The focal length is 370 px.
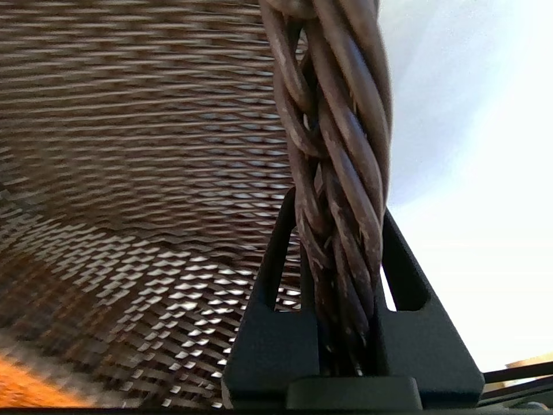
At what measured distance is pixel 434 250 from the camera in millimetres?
264

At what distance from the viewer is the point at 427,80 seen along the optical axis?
0.212 m

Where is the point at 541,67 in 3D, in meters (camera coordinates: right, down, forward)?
(0.142, -0.075, 0.192)

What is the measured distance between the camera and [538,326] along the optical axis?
267 mm

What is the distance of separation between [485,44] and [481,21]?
0.49 inches

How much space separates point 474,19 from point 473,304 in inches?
7.79

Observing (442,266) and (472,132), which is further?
(442,266)

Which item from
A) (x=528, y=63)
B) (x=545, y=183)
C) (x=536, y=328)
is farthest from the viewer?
(x=536, y=328)

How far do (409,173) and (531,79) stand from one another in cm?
8.4

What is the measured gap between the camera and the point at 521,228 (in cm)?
23.7

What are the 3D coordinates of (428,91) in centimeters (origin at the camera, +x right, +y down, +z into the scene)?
(9.0, -6.8, 21.5)

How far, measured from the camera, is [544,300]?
10.09 inches

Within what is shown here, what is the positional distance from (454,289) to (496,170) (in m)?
0.100

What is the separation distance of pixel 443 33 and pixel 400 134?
61 mm

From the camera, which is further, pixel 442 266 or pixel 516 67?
pixel 442 266

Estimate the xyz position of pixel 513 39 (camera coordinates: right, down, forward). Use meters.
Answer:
(0.126, -0.089, 0.191)

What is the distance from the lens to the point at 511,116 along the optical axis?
0.682 feet

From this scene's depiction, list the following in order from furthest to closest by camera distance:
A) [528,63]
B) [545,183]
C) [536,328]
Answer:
[536,328] → [545,183] → [528,63]

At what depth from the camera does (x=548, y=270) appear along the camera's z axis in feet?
0.801

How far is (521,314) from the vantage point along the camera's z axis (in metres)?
0.267

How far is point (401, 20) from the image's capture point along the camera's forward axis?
201 mm

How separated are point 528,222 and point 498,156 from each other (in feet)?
0.167

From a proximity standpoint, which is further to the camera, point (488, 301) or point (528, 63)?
point (488, 301)
